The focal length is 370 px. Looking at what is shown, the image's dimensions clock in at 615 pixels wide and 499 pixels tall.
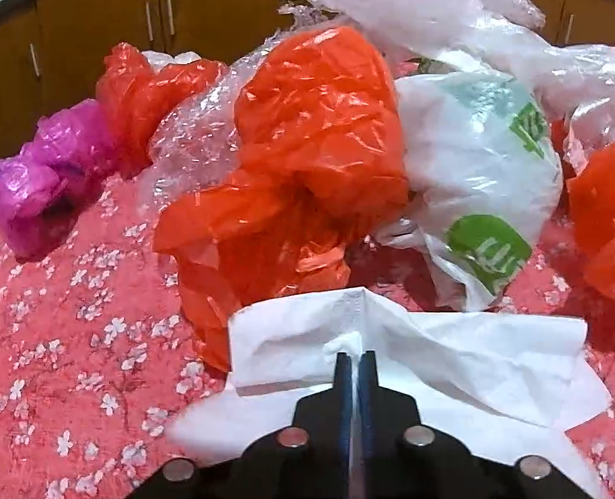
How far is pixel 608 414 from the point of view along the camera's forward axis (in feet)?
0.323

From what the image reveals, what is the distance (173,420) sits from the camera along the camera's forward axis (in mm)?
115

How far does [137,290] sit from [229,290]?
78mm

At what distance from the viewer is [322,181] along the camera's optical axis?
0.346 ft

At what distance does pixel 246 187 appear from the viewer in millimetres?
109

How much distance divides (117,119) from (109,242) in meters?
0.082

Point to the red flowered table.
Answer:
(27, 361)

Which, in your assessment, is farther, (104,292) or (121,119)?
(121,119)

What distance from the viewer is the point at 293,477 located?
0.066 metres

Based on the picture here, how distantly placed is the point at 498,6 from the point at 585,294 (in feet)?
0.577

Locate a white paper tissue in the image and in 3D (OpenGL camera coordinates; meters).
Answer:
(448, 361), at (0.046, -0.037, -0.113)

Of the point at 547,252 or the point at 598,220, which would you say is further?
the point at 547,252

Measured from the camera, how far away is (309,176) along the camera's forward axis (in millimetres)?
106

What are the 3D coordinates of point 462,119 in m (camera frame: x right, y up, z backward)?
(0.051, 0.045, -0.111)

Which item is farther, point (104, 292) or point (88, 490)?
point (104, 292)

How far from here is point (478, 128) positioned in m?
0.108

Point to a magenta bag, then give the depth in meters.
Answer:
(46, 175), 0.173 meters

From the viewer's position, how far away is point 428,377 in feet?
0.383

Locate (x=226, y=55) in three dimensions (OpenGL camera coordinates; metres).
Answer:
(-0.223, 0.502, -0.856)

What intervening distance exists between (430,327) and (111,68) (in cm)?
27.1
